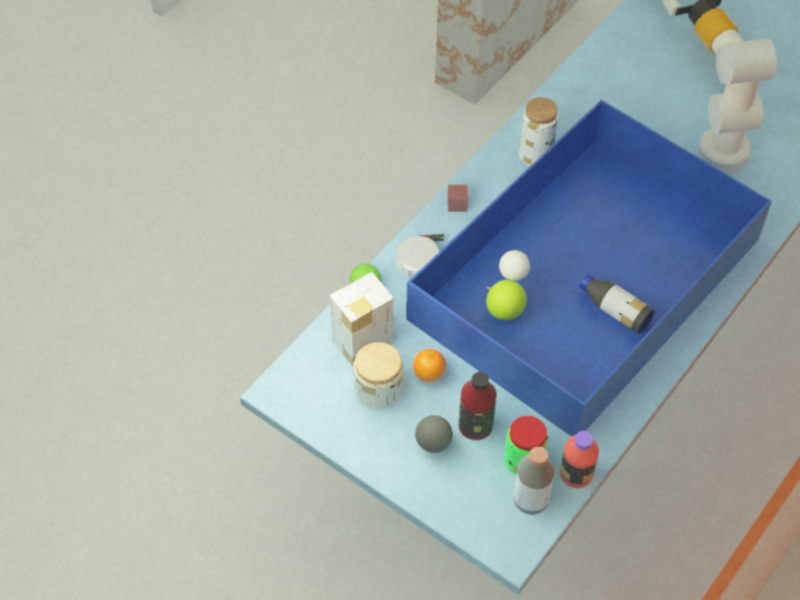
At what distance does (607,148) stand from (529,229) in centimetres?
27.3

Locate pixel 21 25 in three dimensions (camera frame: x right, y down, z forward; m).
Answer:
(-1.076, -0.780, 4.093)

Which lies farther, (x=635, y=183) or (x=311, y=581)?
(x=311, y=581)

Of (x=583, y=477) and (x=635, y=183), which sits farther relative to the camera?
(x=635, y=183)

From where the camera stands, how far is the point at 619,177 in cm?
291.7

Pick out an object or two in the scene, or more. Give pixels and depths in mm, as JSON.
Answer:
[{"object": "can", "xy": [415, 254], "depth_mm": 2759}, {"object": "box", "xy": [361, 316], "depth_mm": 2537}]

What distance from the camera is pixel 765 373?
343.4 centimetres

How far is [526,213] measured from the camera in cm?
286.1

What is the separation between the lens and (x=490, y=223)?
9.080 feet

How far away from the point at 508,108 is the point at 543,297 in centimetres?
129.0

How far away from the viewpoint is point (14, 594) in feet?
10.142

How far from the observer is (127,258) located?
11.865 ft

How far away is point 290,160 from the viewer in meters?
3.809

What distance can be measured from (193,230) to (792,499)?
1844 millimetres

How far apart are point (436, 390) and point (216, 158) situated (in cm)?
141.7

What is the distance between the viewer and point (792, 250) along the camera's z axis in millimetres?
3649

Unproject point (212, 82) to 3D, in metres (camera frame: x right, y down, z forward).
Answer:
(-0.517, -0.600, 3.971)

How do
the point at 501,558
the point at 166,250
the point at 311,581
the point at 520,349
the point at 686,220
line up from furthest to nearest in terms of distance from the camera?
the point at 166,250 > the point at 311,581 > the point at 686,220 > the point at 520,349 > the point at 501,558
